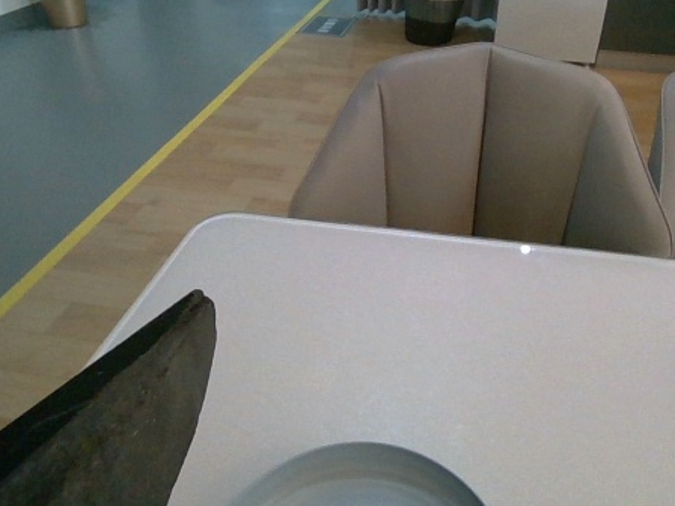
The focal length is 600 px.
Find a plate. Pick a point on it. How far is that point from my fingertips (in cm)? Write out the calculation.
Where the fingertips would meet: at (457, 317), depth ~ 10.2 cm
Plate: at (339, 491), depth ~ 43.0 cm
Ahead = object depth - fingertip depth = 43.0 - 10.2 = 32.8 cm
Right of the fingertips ~ -5.6 cm
Down from the fingertips ~ 19.5 cm
Straight-line distance = sqrt(ahead**2 + right**2 + down**2) = sqrt(32.8**2 + (-5.6)**2 + 19.5**2) = 38.6 cm
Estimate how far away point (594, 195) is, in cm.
77.0
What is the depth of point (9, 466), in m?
0.06
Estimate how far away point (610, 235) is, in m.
0.76
